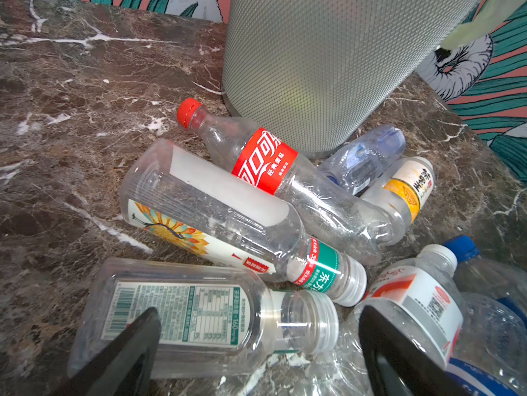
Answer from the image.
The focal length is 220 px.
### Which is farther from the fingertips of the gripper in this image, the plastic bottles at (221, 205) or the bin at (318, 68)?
The bin

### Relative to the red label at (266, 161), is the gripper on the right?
No

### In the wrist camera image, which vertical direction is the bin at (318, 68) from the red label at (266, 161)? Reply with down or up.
Up

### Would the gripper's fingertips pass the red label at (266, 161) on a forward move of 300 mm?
Yes

